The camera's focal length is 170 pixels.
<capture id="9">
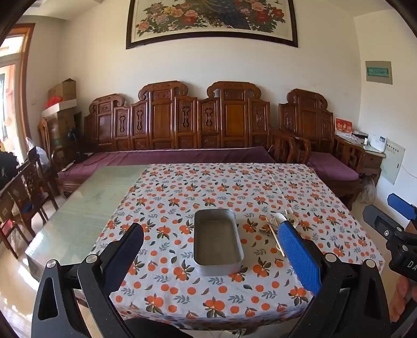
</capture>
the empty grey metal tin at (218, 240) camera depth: 47 cm
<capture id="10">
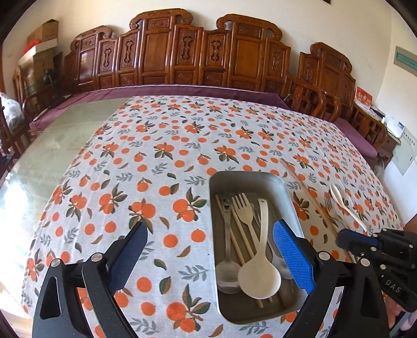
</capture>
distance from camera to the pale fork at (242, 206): 25 cm
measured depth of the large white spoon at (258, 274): 17 cm
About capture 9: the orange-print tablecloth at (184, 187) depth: 74 cm
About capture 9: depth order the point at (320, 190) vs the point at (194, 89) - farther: the point at (194, 89)
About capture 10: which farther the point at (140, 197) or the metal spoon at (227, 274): the point at (140, 197)
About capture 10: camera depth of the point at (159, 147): 37 cm
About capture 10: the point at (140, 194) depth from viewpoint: 27 cm
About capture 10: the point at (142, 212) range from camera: 25 cm
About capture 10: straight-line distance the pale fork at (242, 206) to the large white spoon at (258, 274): 11 cm
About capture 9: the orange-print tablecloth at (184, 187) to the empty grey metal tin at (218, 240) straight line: 33 cm
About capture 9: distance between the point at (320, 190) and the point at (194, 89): 140 cm
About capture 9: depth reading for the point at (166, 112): 154 cm
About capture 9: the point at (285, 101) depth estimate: 150 cm
